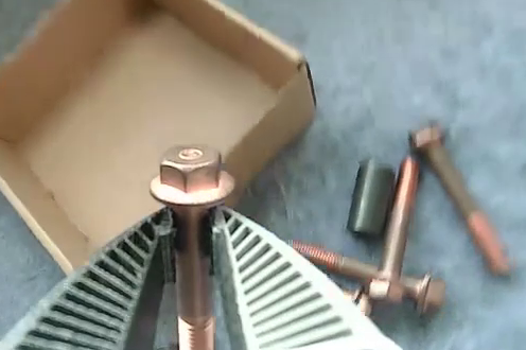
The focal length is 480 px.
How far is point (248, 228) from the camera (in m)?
0.116
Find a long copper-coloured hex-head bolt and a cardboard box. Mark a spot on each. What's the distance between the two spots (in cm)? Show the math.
Long copper-coloured hex-head bolt: pixel (425, 140), depth ≈ 23.8 cm
Cardboard box: pixel (140, 66), depth ≈ 32.1 cm
Difference across the image ≈ 16.1 cm
Depth difference = 32.1 − 23.8 = 8.3 cm
Total distance = √(difference across the image² + depth difference²) = √(16.1² + 8.3²) = 18.1 cm
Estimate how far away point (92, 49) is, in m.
0.328
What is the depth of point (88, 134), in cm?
31.2
